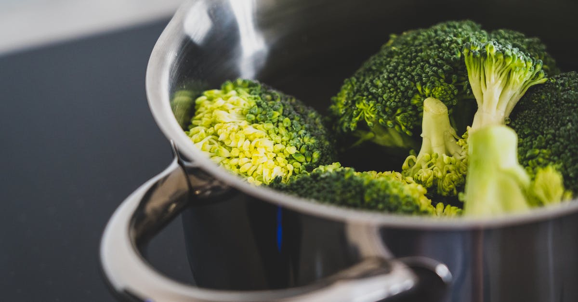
### I need the actual distance from the broccoli seen at 416,81 to the yellowing broccoli floret seen at 259,132, not the on-screen one.
0.056 m

